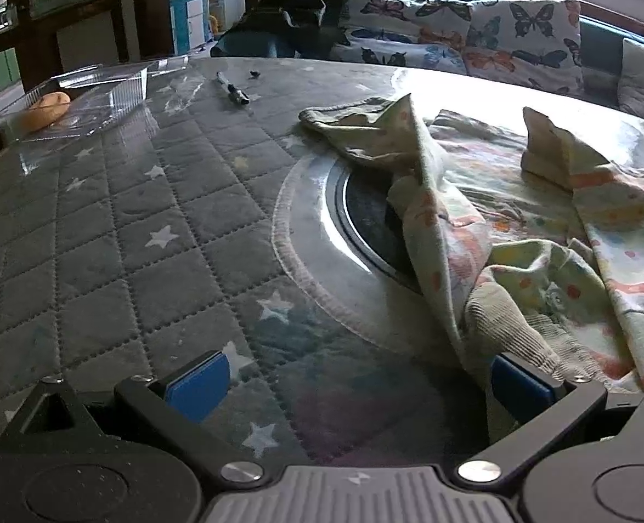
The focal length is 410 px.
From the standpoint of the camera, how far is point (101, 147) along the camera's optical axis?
1.280 ft

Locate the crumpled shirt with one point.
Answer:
(551, 222)

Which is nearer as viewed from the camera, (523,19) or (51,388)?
(51,388)

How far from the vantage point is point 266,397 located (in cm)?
18.6

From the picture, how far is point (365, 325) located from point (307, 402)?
55 millimetres

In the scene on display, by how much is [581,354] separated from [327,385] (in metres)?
0.138

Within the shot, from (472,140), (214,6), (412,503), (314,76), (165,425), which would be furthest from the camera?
(214,6)

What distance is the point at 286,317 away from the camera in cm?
22.2

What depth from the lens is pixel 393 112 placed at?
36.9 centimetres

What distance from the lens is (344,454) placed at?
0.164 m

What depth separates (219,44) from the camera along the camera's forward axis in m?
1.341

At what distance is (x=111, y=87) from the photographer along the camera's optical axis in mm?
523

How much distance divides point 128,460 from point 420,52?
71.99 inches

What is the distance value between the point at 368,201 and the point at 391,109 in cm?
12.7

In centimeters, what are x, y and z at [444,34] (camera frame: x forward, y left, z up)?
(160.3, -54.1, 104.6)

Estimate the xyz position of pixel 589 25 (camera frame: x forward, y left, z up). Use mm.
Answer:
(1446, -1297, 1188)

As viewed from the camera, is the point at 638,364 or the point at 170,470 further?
the point at 638,364

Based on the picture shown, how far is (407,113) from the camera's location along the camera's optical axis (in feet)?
1.142
